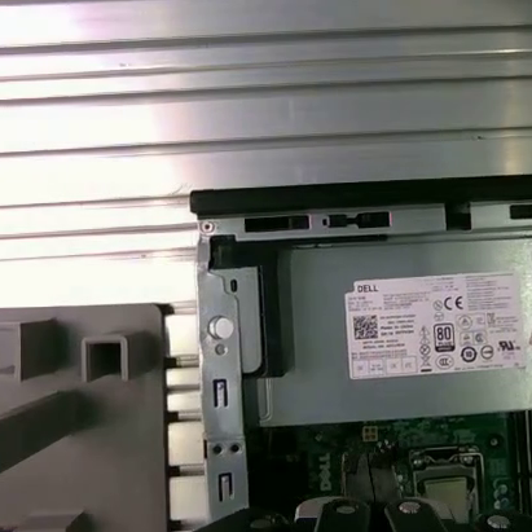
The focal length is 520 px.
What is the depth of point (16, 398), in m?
0.366
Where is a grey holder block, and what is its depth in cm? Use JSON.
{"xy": [109, 355], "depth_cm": 35.2}
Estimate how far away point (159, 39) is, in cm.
38.5
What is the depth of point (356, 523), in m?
0.103
